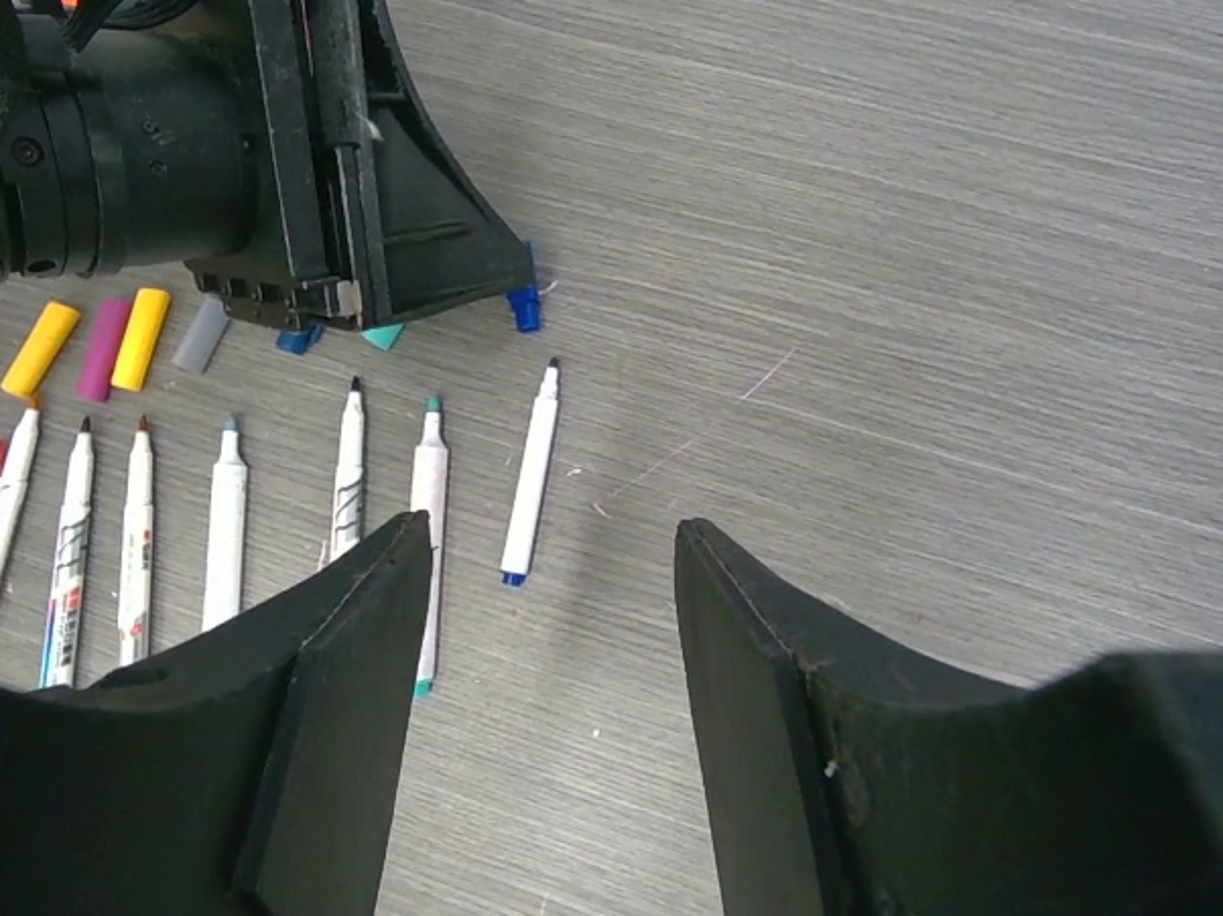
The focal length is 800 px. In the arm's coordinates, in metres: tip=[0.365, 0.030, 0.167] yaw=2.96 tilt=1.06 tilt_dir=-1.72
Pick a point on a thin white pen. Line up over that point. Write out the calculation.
Thin white pen: pixel (222, 590)
Going straight down, the gripper lands at: (583, 560)
Gap right in the picture ≈ -0.137 m
Gap up in the picture ≈ -0.011 m
Picture right, in the arm's axes = (cos(yaw), sin(yaw)) = (cos(2.96), sin(2.96)) = (-0.984, 0.181)
Picture up, in the arm's axes = (-sin(yaw), cos(yaw)) = (-0.181, -0.984)
Move = gap right * picture right + gap up * picture up = -0.137 * (-0.984, 0.181) + (-0.011) * (-0.181, -0.984) = (0.137, -0.014) m
New position = tip + move = (0.365, 0.030) + (0.137, -0.014) = (0.502, 0.016) m
Length of the move = sqrt(0.137^2 + (-0.014)^2) = 0.138 m
Lined up before moving (within 0.02 m)? 0.138 >= 0.02, so no
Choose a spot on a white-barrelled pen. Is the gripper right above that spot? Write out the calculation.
White-barrelled pen: pixel (521, 541)
Going straight down, the gripper lands at: (583, 560)
Gap right in the picture ≈ -0.023 m
Gap up in the picture ≈ 0.007 m
Picture right, in the arm's axes = (cos(yaw), sin(yaw)) = (cos(2.96), sin(2.96)) = (-0.984, 0.181)
Picture up, in the arm's axes = (-sin(yaw), cos(yaw)) = (-0.181, -0.984)
Move = gap right * picture right + gap up * picture up = -0.023 * (-0.984, 0.181) + 0.007 * (-0.181, -0.984) = (0.021, -0.011) m
New position = tip + move = (0.365, 0.030) + (0.021, -0.011) = (0.386, 0.019) m
Length of the move = sqrt(0.021^2 + (-0.011)^2) = 0.024 m
Lined up (within 0.02 m)? 0.024 >= 0.02, so no
